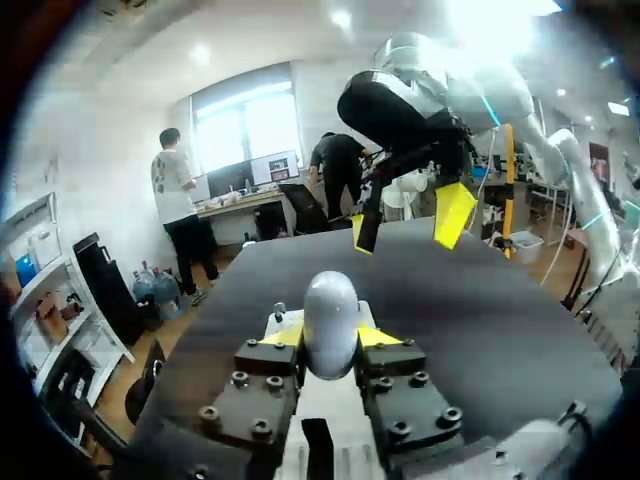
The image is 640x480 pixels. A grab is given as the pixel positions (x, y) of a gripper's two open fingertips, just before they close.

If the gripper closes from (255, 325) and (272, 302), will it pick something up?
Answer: No

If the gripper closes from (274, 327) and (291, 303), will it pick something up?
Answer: Yes

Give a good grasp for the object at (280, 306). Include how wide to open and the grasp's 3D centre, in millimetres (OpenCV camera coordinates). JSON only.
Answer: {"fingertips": [[264, 322], [299, 309]], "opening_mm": 58, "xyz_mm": [-73, 109, 304]}

